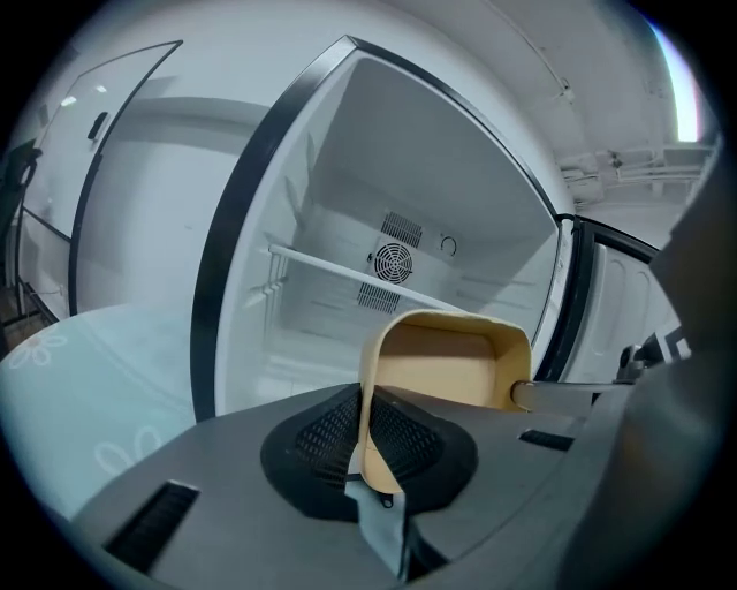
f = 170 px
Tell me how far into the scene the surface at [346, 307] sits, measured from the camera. 13.1 inches
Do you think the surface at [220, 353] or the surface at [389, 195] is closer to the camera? The surface at [220, 353]
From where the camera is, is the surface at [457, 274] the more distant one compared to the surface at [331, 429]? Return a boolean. True
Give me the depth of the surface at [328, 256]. 11.9 inches
